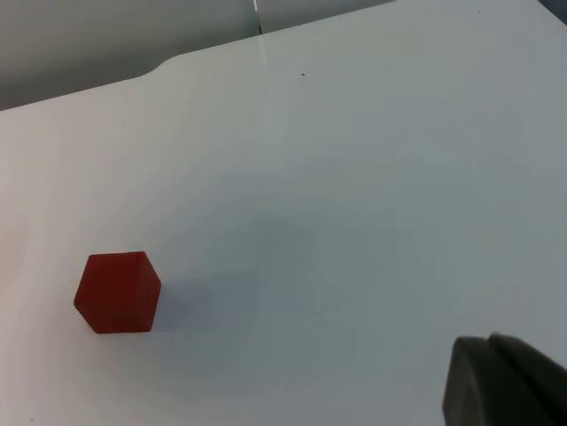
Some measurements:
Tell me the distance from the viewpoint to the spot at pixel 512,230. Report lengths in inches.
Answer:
18.7 in
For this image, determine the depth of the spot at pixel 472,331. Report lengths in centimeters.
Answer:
41.8 cm
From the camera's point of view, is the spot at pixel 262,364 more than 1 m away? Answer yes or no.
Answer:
no
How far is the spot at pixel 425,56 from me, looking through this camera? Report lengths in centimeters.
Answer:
66.6 cm
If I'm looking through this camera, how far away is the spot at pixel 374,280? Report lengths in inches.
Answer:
18.2 in
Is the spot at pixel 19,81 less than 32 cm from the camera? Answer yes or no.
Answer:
no
